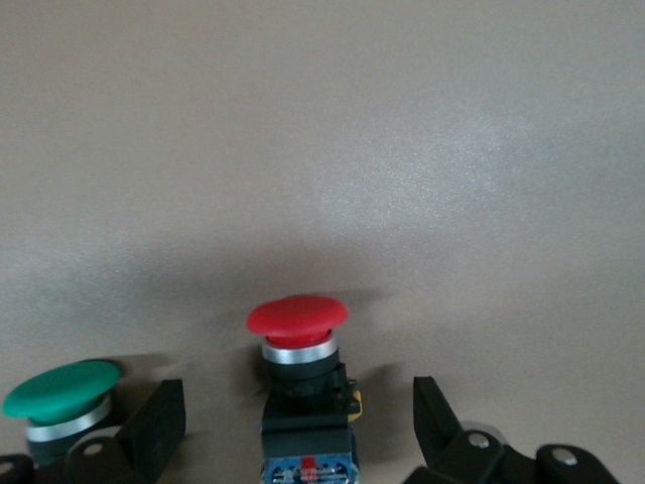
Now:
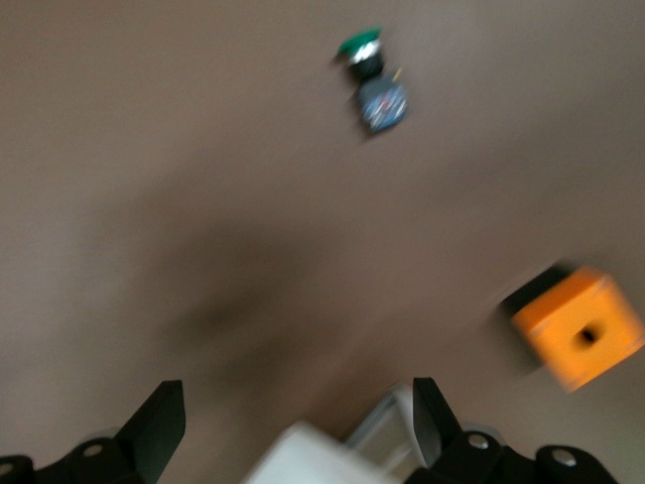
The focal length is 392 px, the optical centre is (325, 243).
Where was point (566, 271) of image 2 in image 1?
out of view
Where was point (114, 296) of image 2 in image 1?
out of view
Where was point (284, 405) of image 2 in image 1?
out of view
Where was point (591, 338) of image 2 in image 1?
out of view
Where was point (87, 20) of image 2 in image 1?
out of view
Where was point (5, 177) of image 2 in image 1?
out of view
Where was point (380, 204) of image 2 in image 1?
out of view
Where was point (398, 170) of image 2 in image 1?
out of view
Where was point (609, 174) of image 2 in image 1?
out of view
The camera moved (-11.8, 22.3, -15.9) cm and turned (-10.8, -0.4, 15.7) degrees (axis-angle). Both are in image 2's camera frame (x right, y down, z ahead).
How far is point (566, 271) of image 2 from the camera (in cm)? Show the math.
Match in image 1: out of view, so can't triangulate
Depth by eye ≈ 39.1 cm
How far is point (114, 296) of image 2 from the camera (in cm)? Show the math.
Match in image 1: out of view, so can't triangulate
Depth by eye ≈ 39.1 cm
